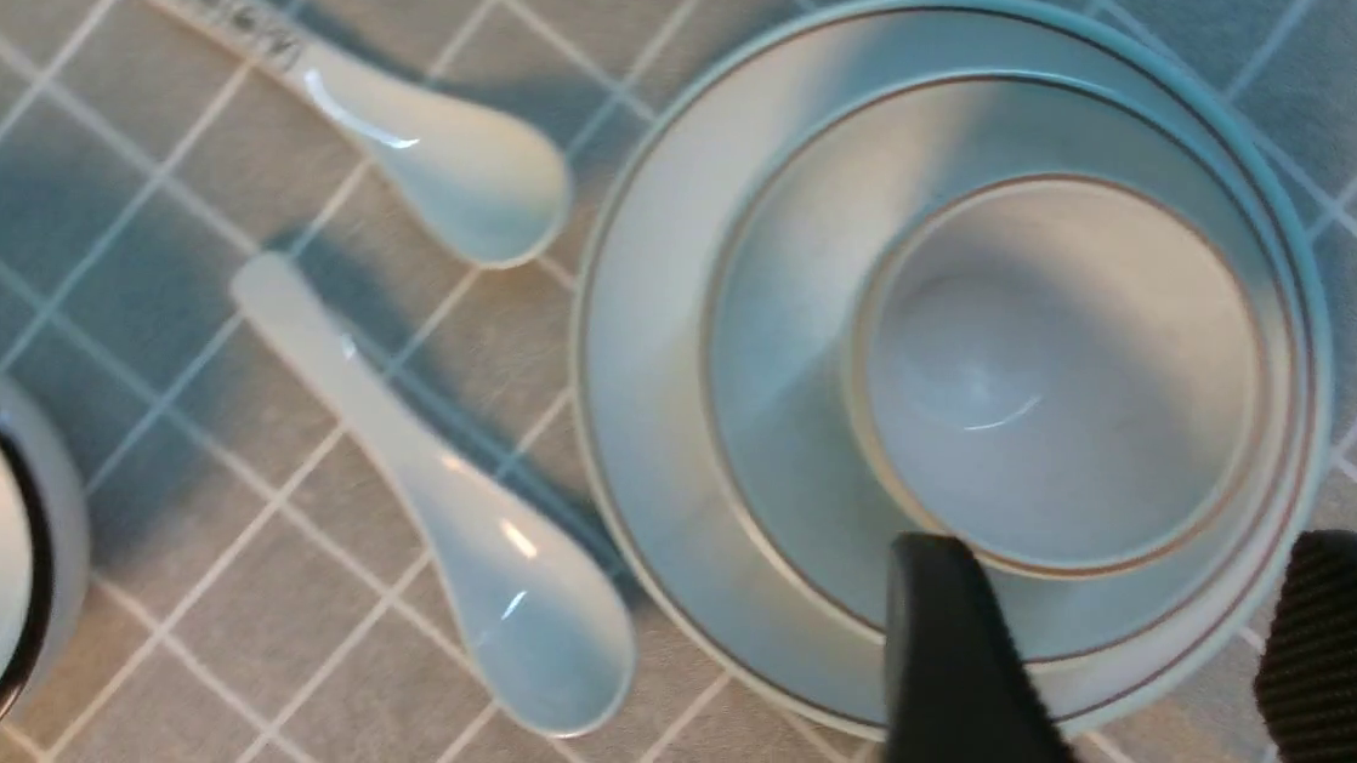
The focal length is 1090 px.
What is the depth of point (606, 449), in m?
0.260
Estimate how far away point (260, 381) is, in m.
0.273
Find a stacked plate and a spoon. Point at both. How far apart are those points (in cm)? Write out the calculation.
Stacked plate: pixel (642, 314), depth ≈ 26.0 cm
Spoon: pixel (448, 520), depth ≈ 27.5 cm
Offset in the image plane ≈ 7.1 cm
Depth offset = 27.5 − 26.0 = 1.5 cm
Distance = √(offset in the image plane² + depth offset²) = √(7.1² + 1.5²) = 7.3 cm
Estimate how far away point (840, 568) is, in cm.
26.9
